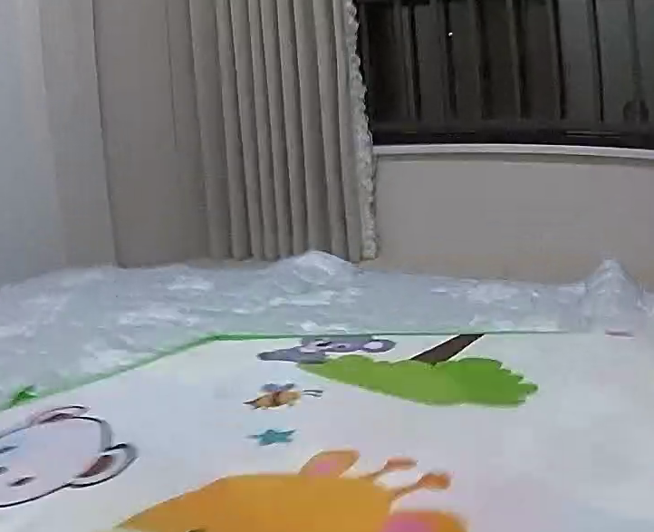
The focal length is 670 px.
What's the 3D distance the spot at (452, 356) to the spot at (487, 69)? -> About 166 centimeters.
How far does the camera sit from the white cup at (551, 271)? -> Not in frame.
